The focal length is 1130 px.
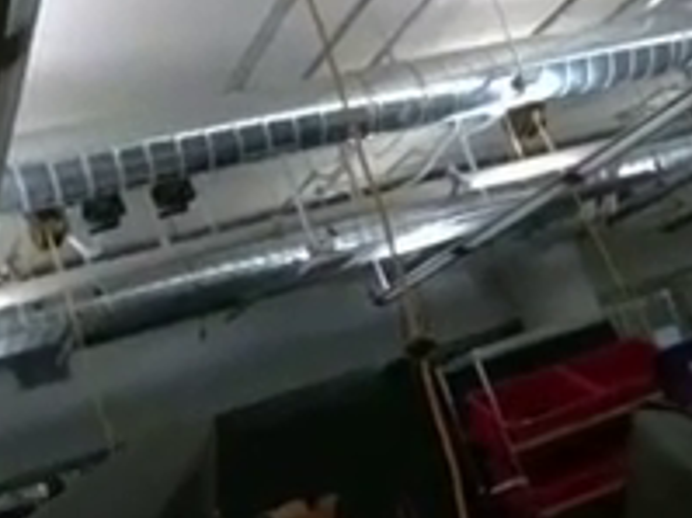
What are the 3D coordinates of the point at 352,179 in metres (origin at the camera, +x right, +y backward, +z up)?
(0.025, -5.325, 0.376)

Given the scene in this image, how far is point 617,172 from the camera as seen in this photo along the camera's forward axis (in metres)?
5.533

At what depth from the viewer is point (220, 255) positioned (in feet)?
16.951

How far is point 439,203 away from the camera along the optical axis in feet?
17.804

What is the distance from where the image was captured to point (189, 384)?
523.9 cm

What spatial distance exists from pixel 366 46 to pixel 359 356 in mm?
1552

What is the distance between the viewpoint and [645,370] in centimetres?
517.1

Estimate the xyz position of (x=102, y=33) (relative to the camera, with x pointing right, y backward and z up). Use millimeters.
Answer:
(-817, -3733, 753)

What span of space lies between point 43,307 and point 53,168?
118.1 centimetres

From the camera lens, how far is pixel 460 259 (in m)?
5.619

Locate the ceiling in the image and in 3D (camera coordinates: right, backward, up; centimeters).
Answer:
(199, 1), at (-49.5, -377.1, 86.3)

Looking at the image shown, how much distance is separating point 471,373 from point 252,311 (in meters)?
1.084

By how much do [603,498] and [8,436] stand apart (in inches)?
104.45

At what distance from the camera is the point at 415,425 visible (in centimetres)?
518.7

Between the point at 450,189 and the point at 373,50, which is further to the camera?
the point at 450,189

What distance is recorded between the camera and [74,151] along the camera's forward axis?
3.966 metres
